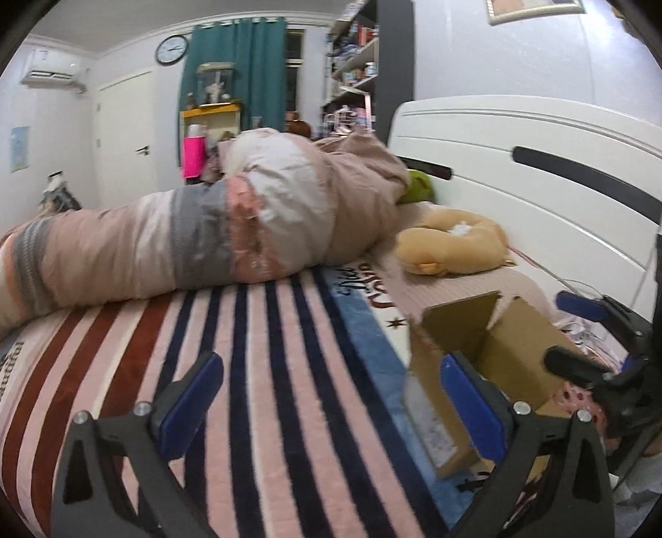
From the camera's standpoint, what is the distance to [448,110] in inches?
34.85

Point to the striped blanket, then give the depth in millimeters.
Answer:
[265, 351], 448 millimeters

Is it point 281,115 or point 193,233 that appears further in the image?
point 281,115

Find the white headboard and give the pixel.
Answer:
(545, 168)

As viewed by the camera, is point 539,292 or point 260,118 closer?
point 539,292

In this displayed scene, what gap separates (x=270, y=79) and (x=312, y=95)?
52.7 centimetres

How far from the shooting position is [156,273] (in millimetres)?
512

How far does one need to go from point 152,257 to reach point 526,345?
2.362ft

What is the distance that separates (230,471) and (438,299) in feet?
1.522

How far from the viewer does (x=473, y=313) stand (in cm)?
30.4

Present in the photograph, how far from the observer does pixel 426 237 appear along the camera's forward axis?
1.830 feet

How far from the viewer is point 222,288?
2.076 ft

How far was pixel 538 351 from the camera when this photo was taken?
0.245 metres

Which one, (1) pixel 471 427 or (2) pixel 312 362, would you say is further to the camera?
(2) pixel 312 362

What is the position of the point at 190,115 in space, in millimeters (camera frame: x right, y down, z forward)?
(-1431, -1580, 2039)

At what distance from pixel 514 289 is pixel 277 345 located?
1.599 feet

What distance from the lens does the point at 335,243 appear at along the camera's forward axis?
66.9cm

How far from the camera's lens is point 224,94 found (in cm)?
207.2

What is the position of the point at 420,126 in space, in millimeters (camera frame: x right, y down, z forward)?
(435, -704, 1092)
